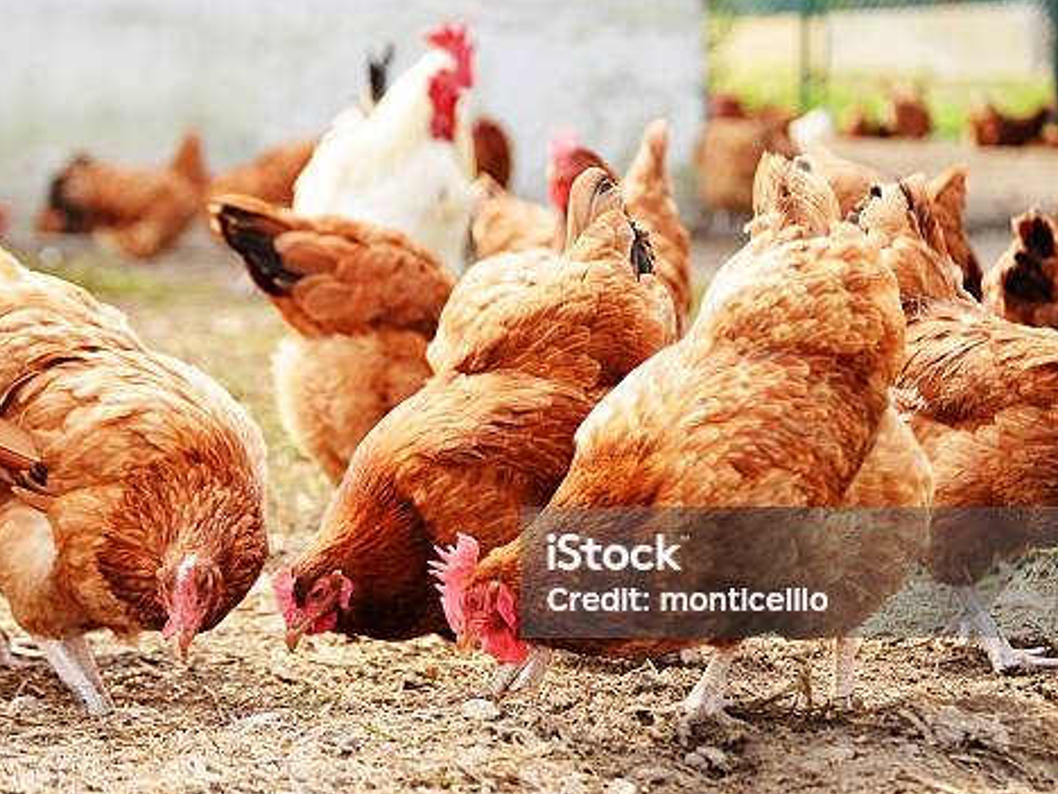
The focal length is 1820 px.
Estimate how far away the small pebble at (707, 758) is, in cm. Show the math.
Edges: (684, 758), (730, 766)
Actual span ≈ 10.6 cm
Span in the image = √((730 - 684)² + (766 - 758)²) = 47 px
Distance = focal length × actual span / span in the image = 1820 × 10.6 / 47 = 410.5 cm
